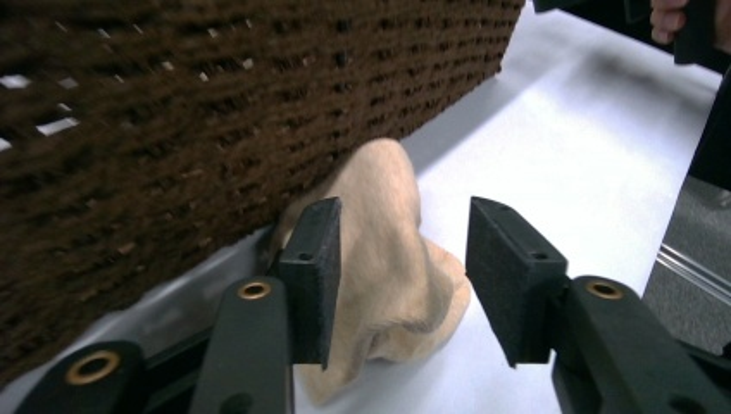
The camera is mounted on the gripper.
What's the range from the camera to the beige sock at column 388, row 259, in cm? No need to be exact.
About 13 cm
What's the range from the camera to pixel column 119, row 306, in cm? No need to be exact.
About 13 cm
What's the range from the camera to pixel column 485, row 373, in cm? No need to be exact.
About 15 cm
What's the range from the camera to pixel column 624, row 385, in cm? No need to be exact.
About 5 cm
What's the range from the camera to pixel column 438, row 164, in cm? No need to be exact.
About 22 cm
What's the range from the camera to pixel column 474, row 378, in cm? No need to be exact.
About 15 cm
